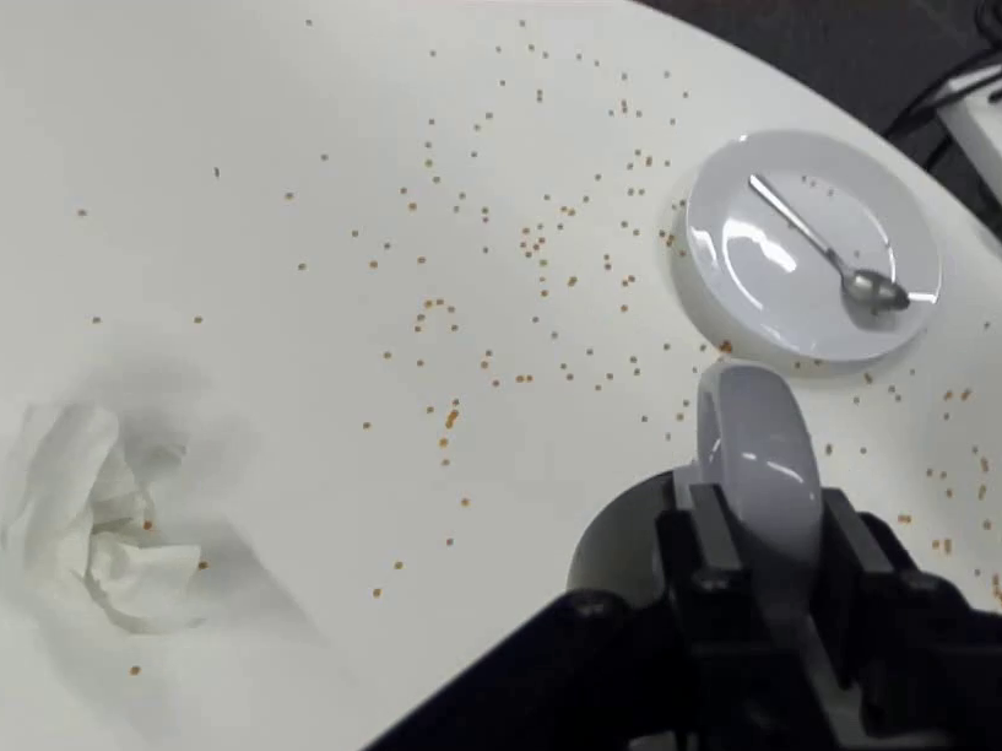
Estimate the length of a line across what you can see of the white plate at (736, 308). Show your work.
True size ≈ 19.5 cm
Edges: (680, 208), (940, 304)
Size in the image = sqrt((940 - 680)^2 + (304 - 208)^2) = 277 px
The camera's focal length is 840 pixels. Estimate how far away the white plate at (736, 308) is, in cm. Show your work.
Distance from the camera = focal length * true size / size in the image = 840 * 19.5 / 277 = 59.1 cm
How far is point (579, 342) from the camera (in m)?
0.536
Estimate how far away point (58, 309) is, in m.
0.479
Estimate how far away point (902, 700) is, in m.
0.115
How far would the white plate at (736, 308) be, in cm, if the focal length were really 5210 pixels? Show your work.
Distance from the camera = focal length * true size / size in the image = 5210 * 19.5 / 277 = 366.8 cm
